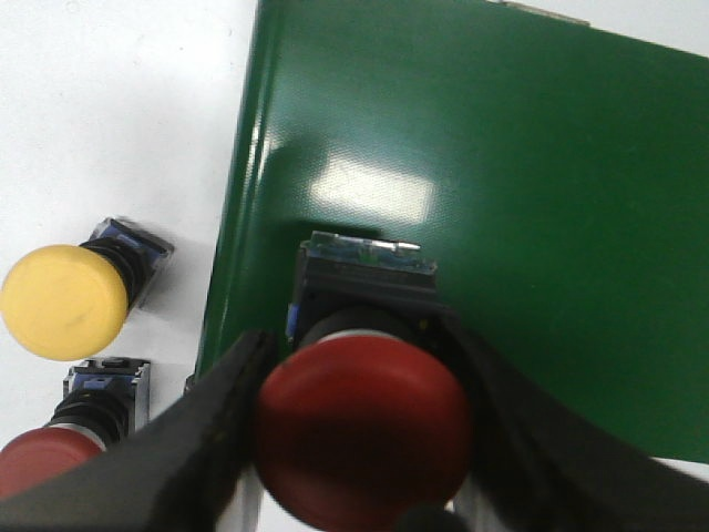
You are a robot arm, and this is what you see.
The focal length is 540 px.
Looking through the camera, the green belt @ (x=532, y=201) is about 19.5 cm away.
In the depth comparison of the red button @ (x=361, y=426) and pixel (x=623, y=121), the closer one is the red button @ (x=361, y=426).
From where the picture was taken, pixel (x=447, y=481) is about 9.2 cm away.
